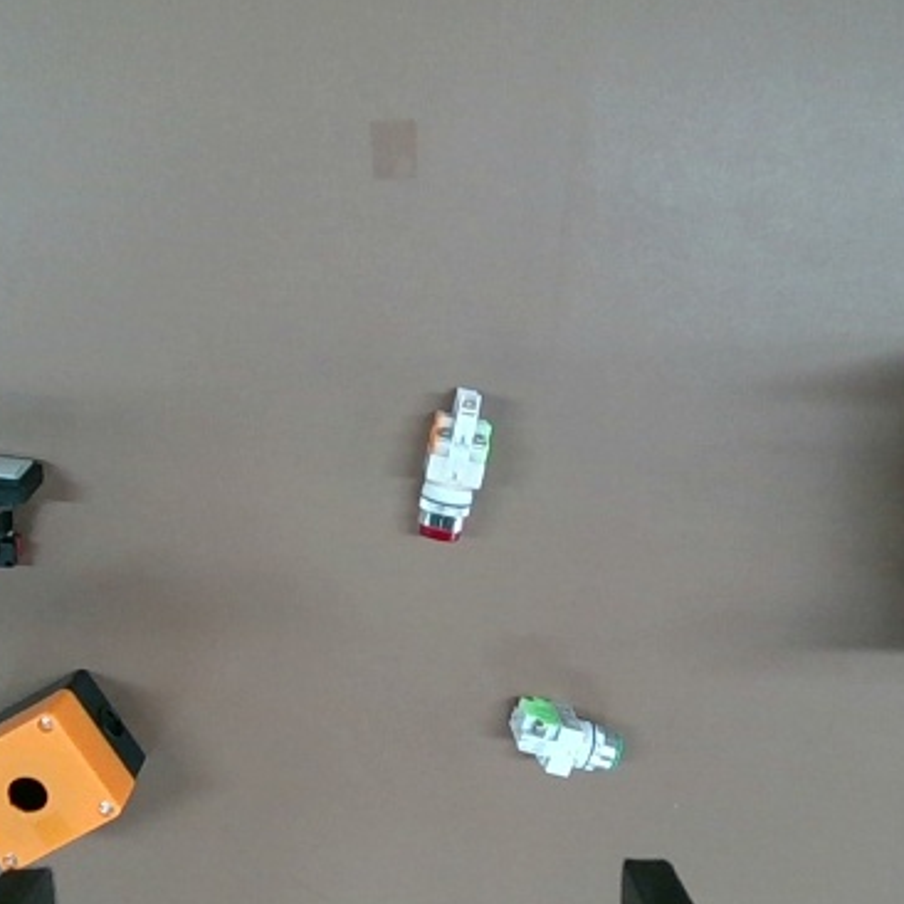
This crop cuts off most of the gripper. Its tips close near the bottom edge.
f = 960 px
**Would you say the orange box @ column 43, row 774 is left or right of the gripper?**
left

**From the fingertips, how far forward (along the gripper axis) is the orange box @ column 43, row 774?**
0.341 m

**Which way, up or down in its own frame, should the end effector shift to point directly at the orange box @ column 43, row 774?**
down

